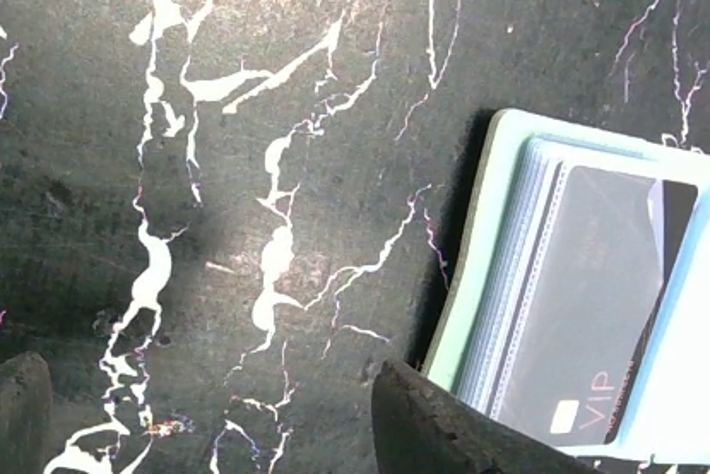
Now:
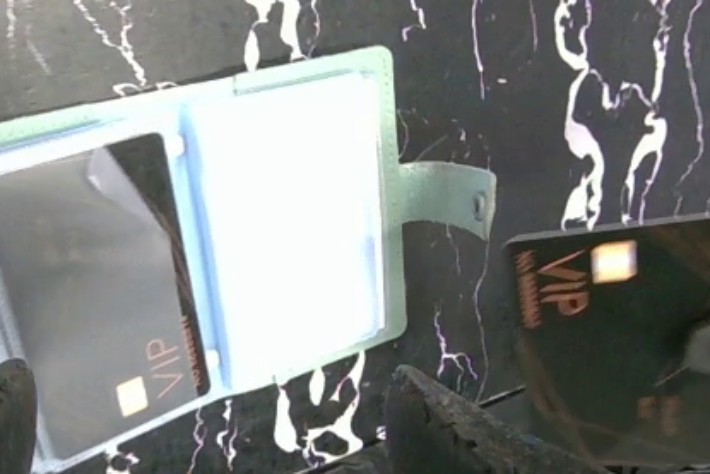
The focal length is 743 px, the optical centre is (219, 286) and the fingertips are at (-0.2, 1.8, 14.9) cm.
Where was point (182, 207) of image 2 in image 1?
[678, 262]
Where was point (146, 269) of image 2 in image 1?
[632, 304]
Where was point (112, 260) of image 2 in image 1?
[616, 284]
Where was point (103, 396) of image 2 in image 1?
[547, 404]
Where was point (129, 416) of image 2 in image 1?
[552, 434]
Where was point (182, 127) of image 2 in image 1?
[709, 191]
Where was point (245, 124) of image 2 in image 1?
out of view
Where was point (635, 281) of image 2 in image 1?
out of view
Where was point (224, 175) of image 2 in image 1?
out of view
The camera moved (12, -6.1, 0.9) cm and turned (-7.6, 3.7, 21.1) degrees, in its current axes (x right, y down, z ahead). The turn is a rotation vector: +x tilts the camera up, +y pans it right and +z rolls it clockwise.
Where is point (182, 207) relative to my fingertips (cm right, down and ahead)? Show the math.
Match in image 1: (678, 262)
Lens distortion: small
Corrected for the turn = (678, 262) rotated by (7.6, -3.7, -21.1) degrees = (570, 12)
Shift in x = 570 - 182 = 388 px
Pixels from centre = 570 - 219 = 351 px
Depth = (focal length * move right - pixels from centre * move ahead) / shift = (743 * 12 - 351 * 0.9) / 388 = (8916 - 315.9) / 388 = 8600.1 / 388 = 22.2 cm
Right of the camera = (x - centre x) * depth / focal length = (182 - 219) * 22.2 / 743 = -1.1 cm
Down from the camera = (y - centre y) * depth / focal length = (207 - 286) * 22.2 / 743 = -2.4 cm
Offset = (right, down, depth) - fingertips = (-1.1, -2.4, 22.2) - (-0.2, 1.8, 14.9) = (-0.9, -4.2, 7.3) cm
Would the fingertips close on that exact spot? no
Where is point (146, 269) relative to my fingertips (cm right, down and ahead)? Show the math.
Match in image 1: (632, 304)
Lens distortion: small
Corrected for the turn = (632, 304) rotated by (7.6, -3.7, -21.1) degrees = (541, 69)
Shift in x = 541 - 146 = 395 px
Pixels from centre = 541 - 219 = 322 px
Depth = (focal length * move right - pixels from centre * move ahead) / shift = (743 * 12 - 322 * 0.9) / 395 = (8916 - 289.8) / 395 = 8626.2 / 395 = 21.8 cm
Right of the camera = (x - centre x) * depth / focal length = (146 - 219) * 21.8 / 743 = -2.1 cm
Down from the camera = (y - centre y) * depth / focal length = (269 - 286) * 21.8 / 743 = -0.5 cm
Offset = (right, down, depth) - fingertips = (-2.1, -0.5, 21.8) - (-0.2, 1.8, 14.9) = (-1.9, -2.3, 6.9) cm
Would the fingertips close on that exact spot? no
